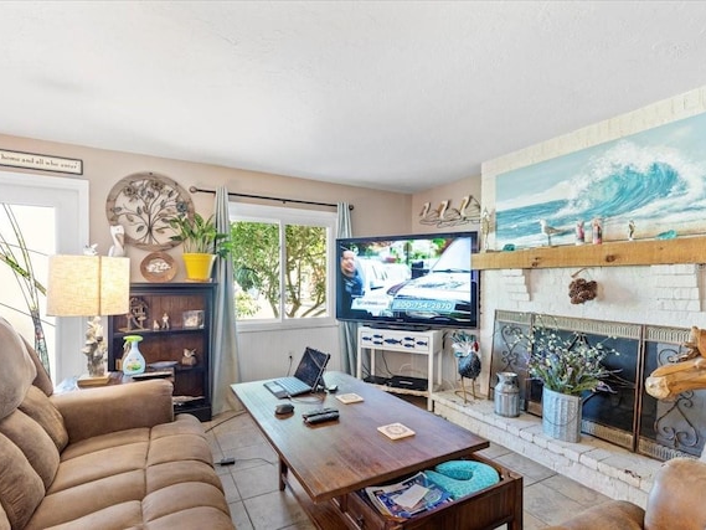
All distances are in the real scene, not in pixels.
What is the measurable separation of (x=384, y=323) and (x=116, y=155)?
272 cm

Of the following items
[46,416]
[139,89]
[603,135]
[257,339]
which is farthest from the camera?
[257,339]

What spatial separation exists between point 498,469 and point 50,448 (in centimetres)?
177

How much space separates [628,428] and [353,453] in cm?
186

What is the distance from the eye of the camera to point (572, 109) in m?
2.27

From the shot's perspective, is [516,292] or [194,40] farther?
[516,292]

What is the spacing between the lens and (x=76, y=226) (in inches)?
113

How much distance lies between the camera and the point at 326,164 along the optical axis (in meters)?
3.35

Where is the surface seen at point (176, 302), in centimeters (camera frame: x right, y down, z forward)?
(-154, 33, 322)

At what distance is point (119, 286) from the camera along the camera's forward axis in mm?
2110

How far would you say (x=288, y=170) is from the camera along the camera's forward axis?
11.6ft

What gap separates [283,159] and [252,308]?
147cm

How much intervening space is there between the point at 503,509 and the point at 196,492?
110 centimetres

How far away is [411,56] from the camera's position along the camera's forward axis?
5.67 feet

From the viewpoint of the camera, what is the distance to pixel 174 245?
10.5 feet

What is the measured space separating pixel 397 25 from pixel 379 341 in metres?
2.73

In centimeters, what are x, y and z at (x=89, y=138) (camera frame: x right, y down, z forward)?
(-195, -94, 272)

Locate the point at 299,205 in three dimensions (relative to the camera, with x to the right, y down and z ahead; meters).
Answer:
(-0.55, -0.61, 3.77)

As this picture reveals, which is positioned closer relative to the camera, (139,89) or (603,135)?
(139,89)

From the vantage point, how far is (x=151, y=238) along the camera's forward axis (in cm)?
312

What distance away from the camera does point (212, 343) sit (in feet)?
10.6

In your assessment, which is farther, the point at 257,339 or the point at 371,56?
the point at 257,339

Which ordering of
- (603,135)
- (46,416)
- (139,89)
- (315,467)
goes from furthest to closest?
(603,135) → (139,89) → (46,416) → (315,467)
